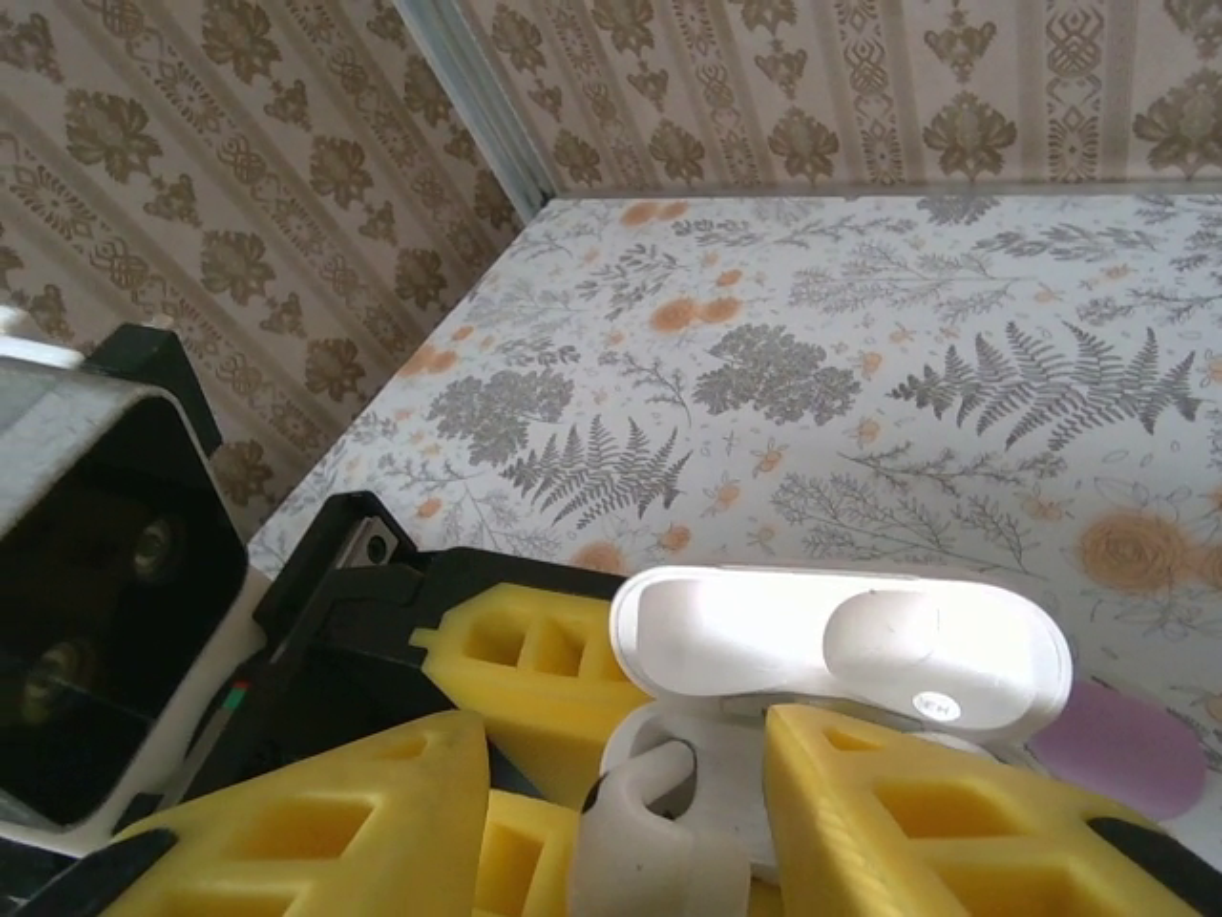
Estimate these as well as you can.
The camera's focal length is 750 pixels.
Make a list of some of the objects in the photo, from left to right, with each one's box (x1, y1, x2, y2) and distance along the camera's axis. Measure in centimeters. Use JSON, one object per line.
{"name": "white earbud charging case", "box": [601, 565, 1073, 881], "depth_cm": 9.6}
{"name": "purple round object", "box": [1027, 680, 1207, 820], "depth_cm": 28.2}

